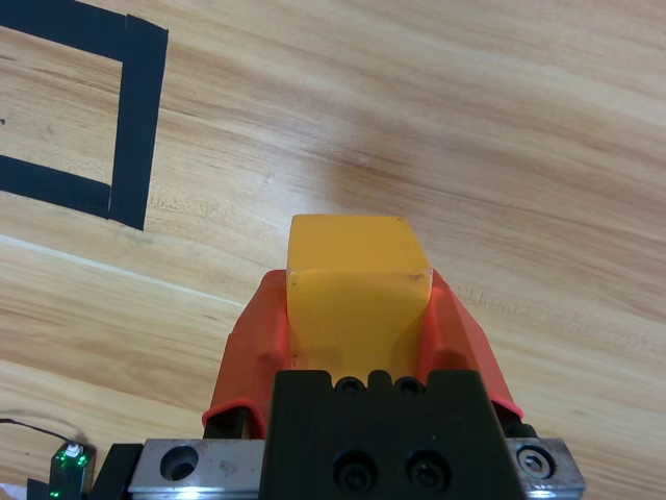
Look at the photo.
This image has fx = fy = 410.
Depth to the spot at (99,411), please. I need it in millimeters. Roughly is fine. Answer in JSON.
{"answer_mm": 278}
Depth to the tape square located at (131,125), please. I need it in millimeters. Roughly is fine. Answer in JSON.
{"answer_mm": 204}
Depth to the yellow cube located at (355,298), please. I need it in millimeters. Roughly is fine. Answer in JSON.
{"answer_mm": 117}
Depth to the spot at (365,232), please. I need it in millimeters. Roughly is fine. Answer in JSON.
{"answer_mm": 132}
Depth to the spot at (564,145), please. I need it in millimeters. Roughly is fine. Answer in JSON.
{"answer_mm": 195}
